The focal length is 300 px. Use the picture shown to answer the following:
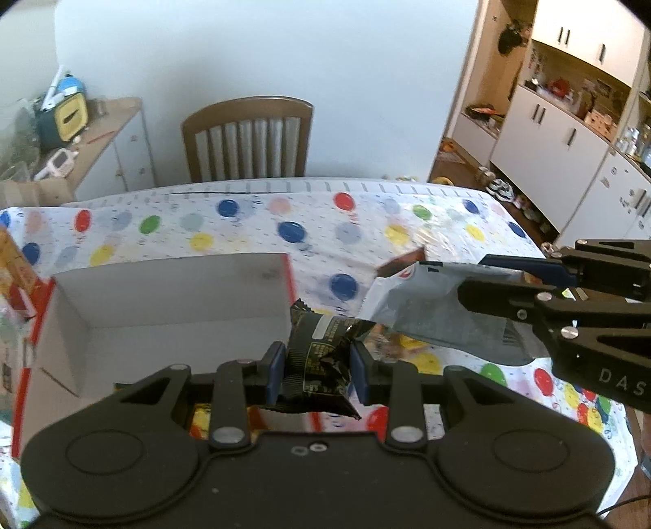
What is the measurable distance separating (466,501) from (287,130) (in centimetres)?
107.8

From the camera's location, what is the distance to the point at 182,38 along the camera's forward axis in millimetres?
696

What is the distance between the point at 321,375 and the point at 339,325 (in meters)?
0.027

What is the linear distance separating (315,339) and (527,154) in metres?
2.488

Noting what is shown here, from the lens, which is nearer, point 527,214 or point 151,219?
point 151,219

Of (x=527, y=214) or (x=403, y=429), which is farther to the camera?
(x=527, y=214)

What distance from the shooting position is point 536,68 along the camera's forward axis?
1.515 m

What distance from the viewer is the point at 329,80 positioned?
94.2cm

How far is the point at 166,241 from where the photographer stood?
42.4 centimetres

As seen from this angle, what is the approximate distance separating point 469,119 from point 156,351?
3011 millimetres

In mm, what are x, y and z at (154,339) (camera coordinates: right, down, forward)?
(-196, 74, 317)

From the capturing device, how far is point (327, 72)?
0.914m

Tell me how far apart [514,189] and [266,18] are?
2269 millimetres

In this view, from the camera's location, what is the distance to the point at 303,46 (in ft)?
2.696

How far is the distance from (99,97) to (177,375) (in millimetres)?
1220

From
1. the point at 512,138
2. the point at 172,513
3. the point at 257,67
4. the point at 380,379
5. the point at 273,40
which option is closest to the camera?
the point at 172,513

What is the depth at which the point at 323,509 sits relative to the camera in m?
0.041

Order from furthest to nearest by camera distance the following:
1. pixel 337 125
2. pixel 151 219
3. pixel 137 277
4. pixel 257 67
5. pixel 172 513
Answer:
pixel 337 125, pixel 257 67, pixel 151 219, pixel 137 277, pixel 172 513

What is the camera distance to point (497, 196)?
2.075m

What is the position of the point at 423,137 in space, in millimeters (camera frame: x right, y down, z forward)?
(462, -620, 1192)

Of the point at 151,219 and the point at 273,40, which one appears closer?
the point at 151,219

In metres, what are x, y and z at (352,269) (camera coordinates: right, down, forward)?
(0.046, -0.011, 0.429)

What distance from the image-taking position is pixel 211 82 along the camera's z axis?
854mm
